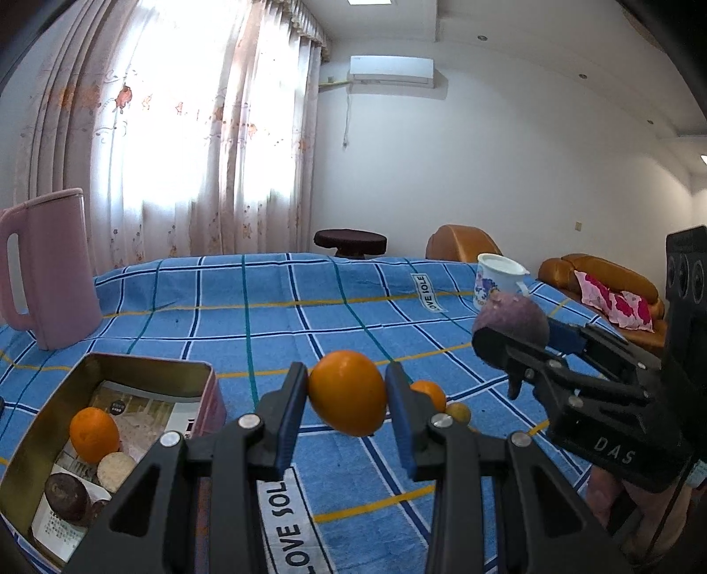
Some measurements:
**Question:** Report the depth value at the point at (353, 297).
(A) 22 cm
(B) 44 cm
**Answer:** B

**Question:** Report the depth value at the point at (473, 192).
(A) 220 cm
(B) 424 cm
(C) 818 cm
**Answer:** A

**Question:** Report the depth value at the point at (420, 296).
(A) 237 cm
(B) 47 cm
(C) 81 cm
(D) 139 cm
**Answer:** B

